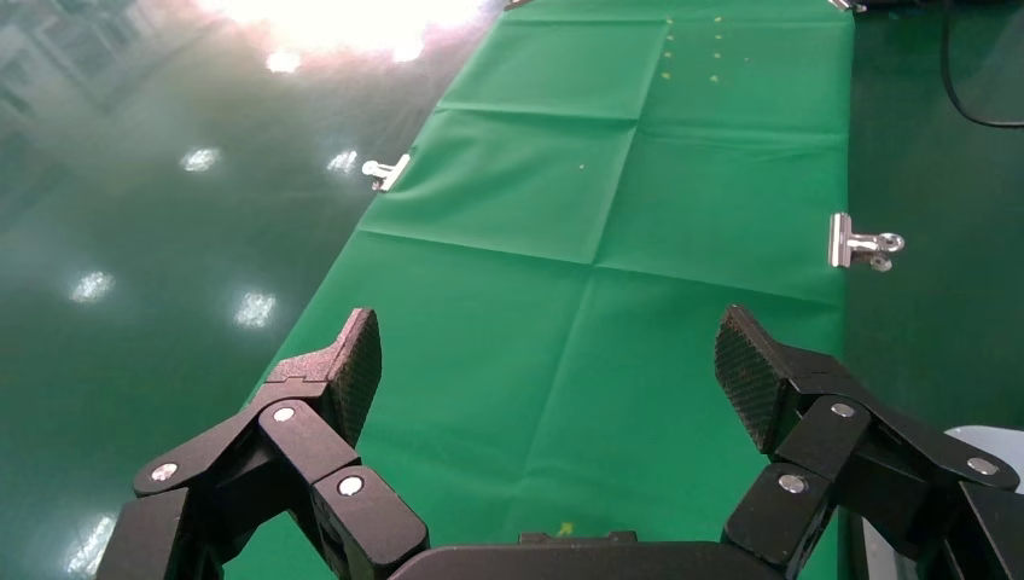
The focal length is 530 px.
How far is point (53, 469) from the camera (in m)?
0.532
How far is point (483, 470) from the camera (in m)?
0.491
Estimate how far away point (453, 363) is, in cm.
55.8
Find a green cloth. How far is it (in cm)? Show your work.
Position in the image: (612, 199)
Endpoints: (329, 273), (839, 273)
Apparent span = 839 − 329 = 510 px
True span ≈ 58.9 cm
Distance = focal length × true span ÷ apparent span = 530 × 58.9 ÷ 510 = 61.2 cm
